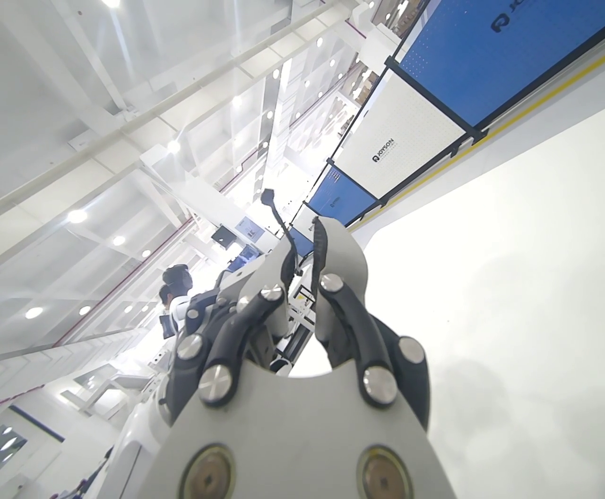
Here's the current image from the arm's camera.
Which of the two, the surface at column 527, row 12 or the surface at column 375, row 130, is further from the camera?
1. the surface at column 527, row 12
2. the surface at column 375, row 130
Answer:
2
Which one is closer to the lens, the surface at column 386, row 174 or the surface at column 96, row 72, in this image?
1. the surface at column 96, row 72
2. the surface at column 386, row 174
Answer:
2
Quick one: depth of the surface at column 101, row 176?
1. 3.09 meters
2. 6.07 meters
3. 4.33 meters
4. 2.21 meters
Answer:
3
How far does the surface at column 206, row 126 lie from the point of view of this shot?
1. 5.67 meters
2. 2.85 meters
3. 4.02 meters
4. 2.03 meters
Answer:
1
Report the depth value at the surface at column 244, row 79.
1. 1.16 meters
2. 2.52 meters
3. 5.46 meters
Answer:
3
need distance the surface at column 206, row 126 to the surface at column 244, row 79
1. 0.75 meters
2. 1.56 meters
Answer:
2
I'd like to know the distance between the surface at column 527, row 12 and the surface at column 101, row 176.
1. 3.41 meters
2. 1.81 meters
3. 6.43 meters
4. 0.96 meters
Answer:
3
